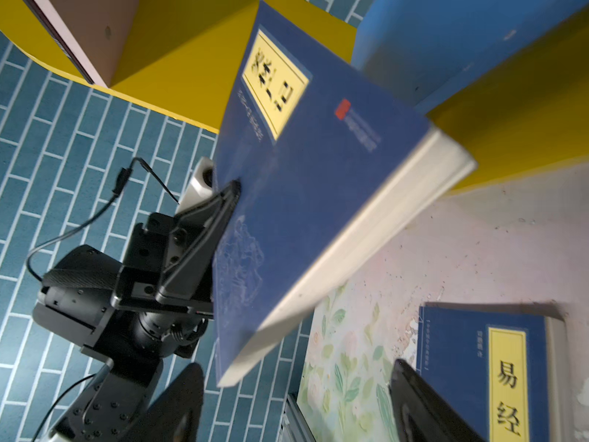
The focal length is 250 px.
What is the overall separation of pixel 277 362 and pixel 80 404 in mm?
453

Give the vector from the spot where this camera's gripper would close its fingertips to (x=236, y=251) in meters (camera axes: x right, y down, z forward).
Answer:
(-0.030, -0.038, 0.041)

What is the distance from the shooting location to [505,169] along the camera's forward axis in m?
0.250

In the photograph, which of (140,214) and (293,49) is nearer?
(293,49)

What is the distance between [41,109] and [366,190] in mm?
773

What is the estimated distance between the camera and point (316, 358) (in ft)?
1.711

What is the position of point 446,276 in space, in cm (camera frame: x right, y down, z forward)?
(17.2, 5.8, 28.4)

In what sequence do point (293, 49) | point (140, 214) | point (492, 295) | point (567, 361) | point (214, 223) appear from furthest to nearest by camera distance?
point (140, 214) > point (492, 295) > point (567, 361) > point (214, 223) > point (293, 49)

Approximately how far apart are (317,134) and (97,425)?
30.7 cm

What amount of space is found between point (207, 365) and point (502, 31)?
0.671 m

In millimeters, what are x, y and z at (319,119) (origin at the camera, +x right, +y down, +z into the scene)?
(10, -36, 96)

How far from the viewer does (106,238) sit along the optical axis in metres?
0.541

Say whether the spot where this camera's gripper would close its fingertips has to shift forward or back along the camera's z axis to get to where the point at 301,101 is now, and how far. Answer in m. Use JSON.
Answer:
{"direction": "forward", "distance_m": 0.019}

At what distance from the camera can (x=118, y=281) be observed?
0.174 m

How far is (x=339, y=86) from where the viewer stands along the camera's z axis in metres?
0.089

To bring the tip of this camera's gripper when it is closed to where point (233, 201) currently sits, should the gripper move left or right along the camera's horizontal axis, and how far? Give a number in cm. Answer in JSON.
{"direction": "left", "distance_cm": 3.6}

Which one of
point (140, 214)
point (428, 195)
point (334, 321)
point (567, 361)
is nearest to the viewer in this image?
point (428, 195)

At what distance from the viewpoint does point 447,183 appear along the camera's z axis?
6.4cm

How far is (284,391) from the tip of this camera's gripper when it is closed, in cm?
62.0

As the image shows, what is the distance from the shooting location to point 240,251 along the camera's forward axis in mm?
131

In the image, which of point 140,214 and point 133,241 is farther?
point 140,214

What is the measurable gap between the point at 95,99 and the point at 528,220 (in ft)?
2.607

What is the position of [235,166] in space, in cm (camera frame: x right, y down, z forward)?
(-4.0, -3.4, 16.9)

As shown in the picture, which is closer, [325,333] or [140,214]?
[325,333]

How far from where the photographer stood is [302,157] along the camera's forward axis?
0.101m

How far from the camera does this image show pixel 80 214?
1.750ft

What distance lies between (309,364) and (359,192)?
0.569 m
